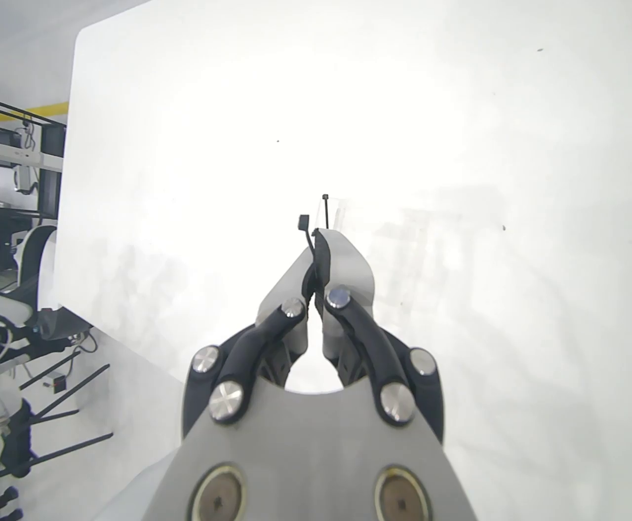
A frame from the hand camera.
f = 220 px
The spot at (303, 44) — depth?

Roughly 24.7cm from the viewpoint.

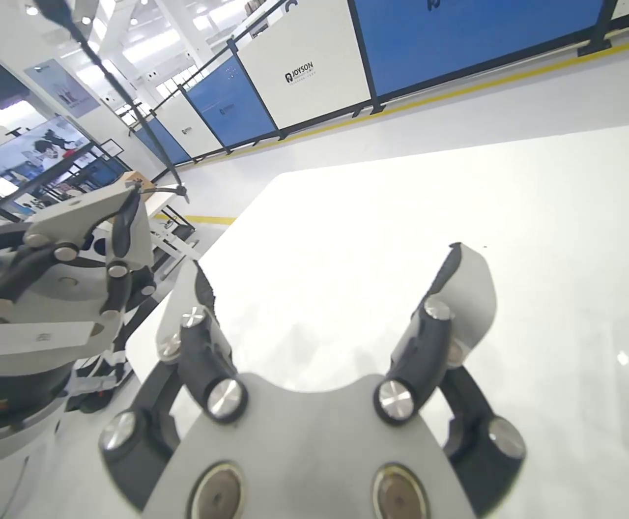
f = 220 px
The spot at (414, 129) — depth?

Roughly 177.2cm from the viewpoint.

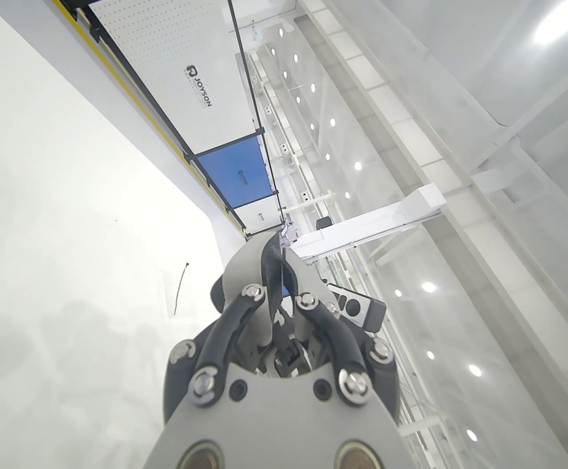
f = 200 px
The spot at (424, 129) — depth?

Roughly 272.7cm from the viewpoint.

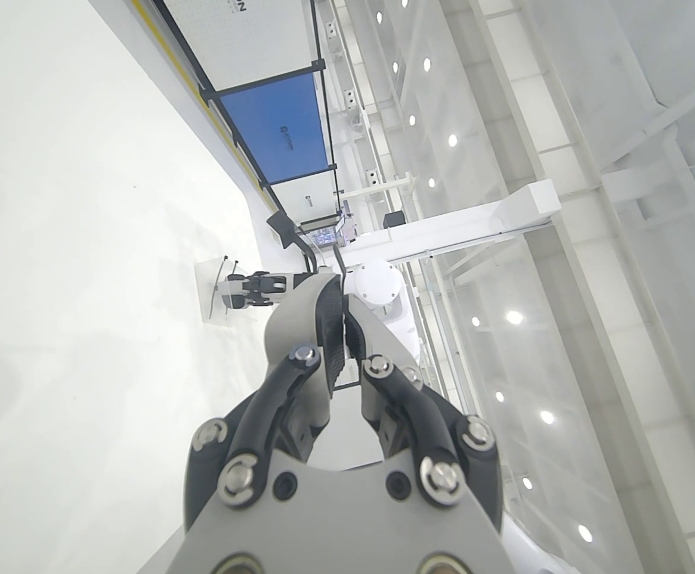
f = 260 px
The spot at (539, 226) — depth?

Roughly 276.8cm from the viewpoint.

